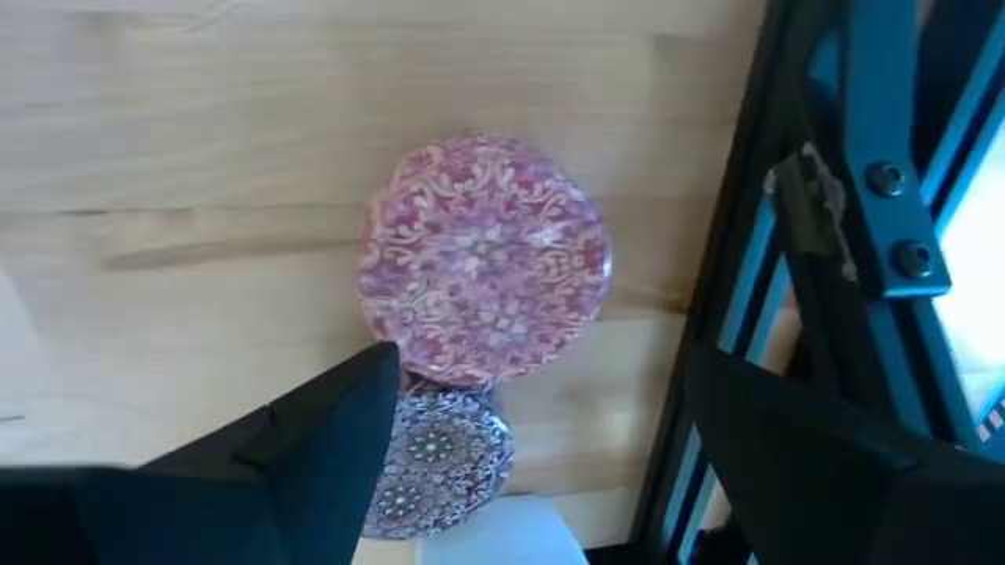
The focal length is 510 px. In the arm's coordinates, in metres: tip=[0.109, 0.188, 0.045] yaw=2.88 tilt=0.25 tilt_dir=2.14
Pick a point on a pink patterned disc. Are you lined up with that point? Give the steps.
Pink patterned disc: pixel (484, 280)
Where the gripper would land: (527, 312)
Gap right in the image ~ -0.010 m
Gap up in the image ~ 0.010 m
Image right, in the arm's axes = (cos(yaw), sin(yaw)) = (cos(2.88), sin(2.88)) = (-0.966, 0.259)
Image up, in the arm's axes = (-sin(yaw), cos(yaw)) = (-0.259, -0.966)
Move = gap right * image right + gap up * image up = -0.010 * (-0.966, 0.259) + 0.010 * (-0.259, -0.966) = (0.007, -0.012) m
Goal = tip + move = (0.109, 0.188) + (0.007, -0.012) = (0.116, 0.176) m
Distance to move = sqrt(0.007**2 + (-0.012)**2) = 0.014 m
Lined up (within 0.02 m)? 0.014 < 0.02, so yes
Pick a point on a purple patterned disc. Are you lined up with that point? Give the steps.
Purple patterned disc: pixel (448, 460)
Where the gripper would land: (527, 312)
Gap right in the image ~ -0.022 m
Gap up in the image ~ -0.049 m
Image right, in the arm's axes = (cos(yaw), sin(yaw)) = (cos(2.88), sin(2.88)) = (-0.966, 0.259)
Image up, in the arm's axes = (-sin(yaw), cos(yaw)) = (-0.259, -0.966)
Move = gap right * image right + gap up * image up = -0.022 * (-0.966, 0.259) + (-0.049) * (-0.259, -0.966) = (0.034, 0.042) m
Goal = tip + move = (0.109, 0.188) + (0.034, 0.042) = (0.143, 0.230) m
Distance to move = sqrt(0.034**2 + 0.042**2) = 0.054 m
Lined up (within 0.02 m)? 0.054 >= 0.02, so no
